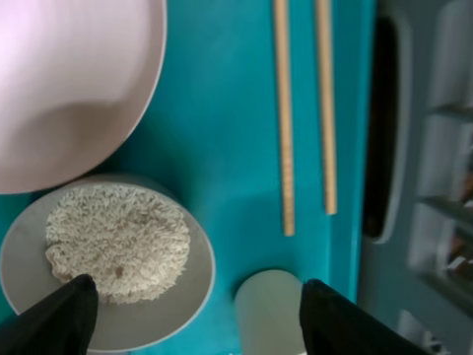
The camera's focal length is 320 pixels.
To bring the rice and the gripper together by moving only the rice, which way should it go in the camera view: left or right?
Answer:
right
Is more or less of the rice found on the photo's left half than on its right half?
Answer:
more
